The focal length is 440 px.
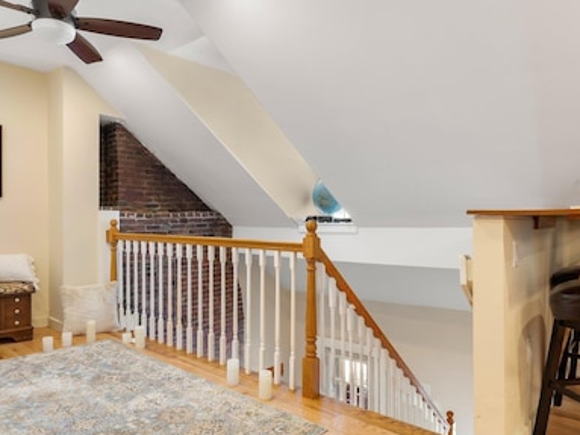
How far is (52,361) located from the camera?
3.28m

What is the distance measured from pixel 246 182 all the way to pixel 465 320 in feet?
9.37

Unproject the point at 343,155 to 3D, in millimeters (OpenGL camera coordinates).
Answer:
(436, 508, -3735)

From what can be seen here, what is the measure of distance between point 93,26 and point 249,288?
1993 mm

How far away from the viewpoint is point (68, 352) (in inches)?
137

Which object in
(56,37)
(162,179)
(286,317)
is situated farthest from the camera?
(286,317)

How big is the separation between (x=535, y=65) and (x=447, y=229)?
68.2 inches

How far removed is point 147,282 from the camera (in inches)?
193

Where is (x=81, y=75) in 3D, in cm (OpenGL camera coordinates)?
(-212, 144, -451)

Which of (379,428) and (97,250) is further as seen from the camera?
(97,250)

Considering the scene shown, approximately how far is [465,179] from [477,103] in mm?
722

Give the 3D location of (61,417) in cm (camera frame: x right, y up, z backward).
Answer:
(-127, -111, -236)

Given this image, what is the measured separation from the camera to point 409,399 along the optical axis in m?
3.68

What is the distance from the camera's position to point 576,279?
2.38m

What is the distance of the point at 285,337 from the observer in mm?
6602

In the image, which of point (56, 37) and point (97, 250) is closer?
point (56, 37)

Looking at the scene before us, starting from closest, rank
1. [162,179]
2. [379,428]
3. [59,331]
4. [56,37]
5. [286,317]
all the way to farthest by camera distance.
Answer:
[379,428] < [56,37] < [59,331] < [162,179] < [286,317]

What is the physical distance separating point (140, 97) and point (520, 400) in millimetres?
4003

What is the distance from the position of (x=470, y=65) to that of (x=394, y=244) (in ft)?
6.64

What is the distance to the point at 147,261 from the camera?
491 centimetres

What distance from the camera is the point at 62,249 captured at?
4.32 meters

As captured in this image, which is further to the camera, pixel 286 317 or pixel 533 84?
pixel 286 317

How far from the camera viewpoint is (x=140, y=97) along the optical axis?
14.4ft
